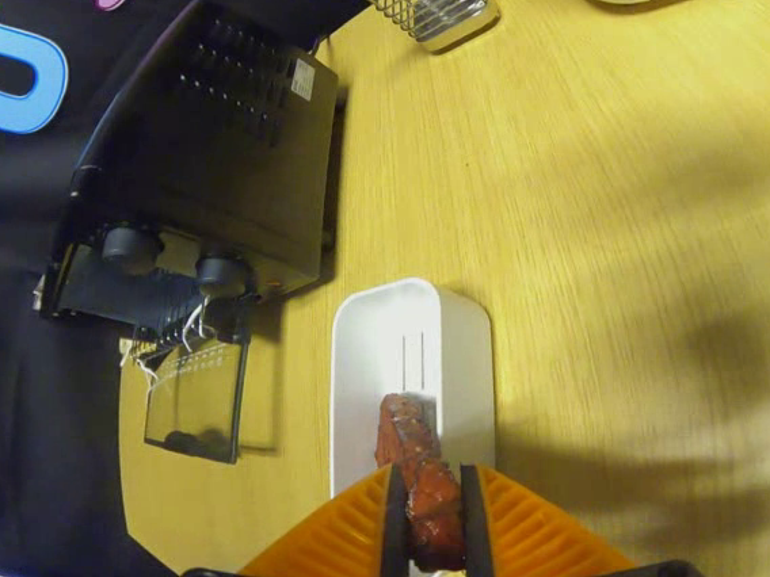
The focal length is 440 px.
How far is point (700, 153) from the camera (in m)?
0.172
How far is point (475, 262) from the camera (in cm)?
24.2
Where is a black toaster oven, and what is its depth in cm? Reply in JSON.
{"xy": [214, 153], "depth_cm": 25.3}
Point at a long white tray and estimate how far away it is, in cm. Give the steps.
Position in the image: (414, 342)
Opposite edges: (329, 388), (492, 381)
Size in the image = √((492 − 329)² + (388 − 381)²) = 163 px
True size ≈ 8.2 cm
Depth = focal length × true size ÷ size in the image = 440 × 8.2 ÷ 163 = 22.1 cm
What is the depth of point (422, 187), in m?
0.289
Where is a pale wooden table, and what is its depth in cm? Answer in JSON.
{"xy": [704, 232], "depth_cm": 16.4}
